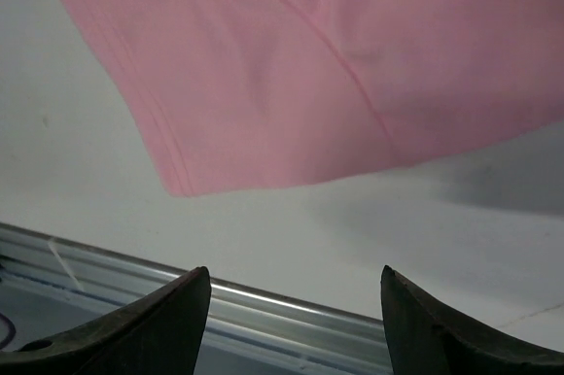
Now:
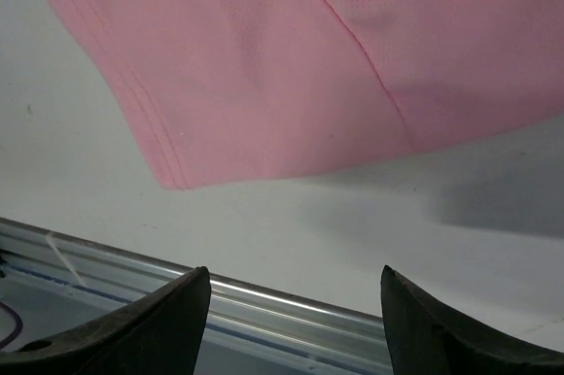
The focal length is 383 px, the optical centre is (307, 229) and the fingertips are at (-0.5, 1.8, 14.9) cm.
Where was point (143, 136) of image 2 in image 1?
[156, 148]
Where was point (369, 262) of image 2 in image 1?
[371, 259]
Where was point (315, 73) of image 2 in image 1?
[315, 97]
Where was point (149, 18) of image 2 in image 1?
[170, 49]
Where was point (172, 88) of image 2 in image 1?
[186, 108]
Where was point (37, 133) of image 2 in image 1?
[50, 143]
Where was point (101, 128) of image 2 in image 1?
[115, 141]
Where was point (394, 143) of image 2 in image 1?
[382, 157]
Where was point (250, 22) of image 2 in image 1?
[259, 55]
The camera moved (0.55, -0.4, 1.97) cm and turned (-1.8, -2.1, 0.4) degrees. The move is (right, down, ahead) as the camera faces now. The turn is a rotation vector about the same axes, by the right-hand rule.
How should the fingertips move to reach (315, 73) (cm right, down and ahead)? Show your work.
Match in image 1: (315, 97)
Lens distortion: small
With the camera's turn undone = (315, 97) rotated by (1.8, 2.1, -0.4) degrees = (328, 83)
Parallax in x = 328 - 315 = 13 px
Pixels from centre = 328 - 307 = 21 px
Depth = (focal length · move right - pixels from centre · move ahead) / parallax = (383 · 0.55 - 21 · 1.97) / 13 = (210.65 - 41.37) / 13 = 169.28 / 13 = 13.0 cm
Right of the camera = (x - centre x) · depth / focal length = (315 - 307) · 13.0 / 383 = 0.3 cm
Down from the camera = (y - centre y) · depth / focal length = (73 - 229) · 13.0 / 383 = -5.3 cm
Offset = (right, down, depth) - fingertips = (0.3, -5.3, 13.0) - (-0.5, 1.8, 14.9) = (0.8, -7.1, -1.9) cm
Would the fingertips close on that exact spot? no
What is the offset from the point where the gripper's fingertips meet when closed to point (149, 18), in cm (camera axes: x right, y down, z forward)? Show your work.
Match in image 1: (170, 49)
Lens distortion: small
With the camera's turn undone = (170, 49) rotated by (1.8, 2.1, -0.4) degrees = (182, 37)
Parallax in x = 182 - 149 = 33 px
Pixels from centre = 182 - 307 = -125 px
Depth = (focal length · move right - pixels from centre · move ahead) / parallax = (383 · 0.55 - (-125) · 1.97) / 33 = (210.65 - (-246.25)) / 33 = 456.9 / 33 = 13.8 cm
Right of the camera = (x - centre x) · depth / focal length = (149 - 307) · 13.8 / 383 = -5.7 cm
Down from the camera = (y - centre y) · depth / focal length = (18 - 229) · 13.8 / 383 = -7.6 cm
Offset = (right, down, depth) - fingertips = (-5.7, -7.6, 13.8) - (-0.5, 1.8, 14.9) = (-5.2, -9.4, -1.1) cm
Would the fingertips close on that exact spot? no
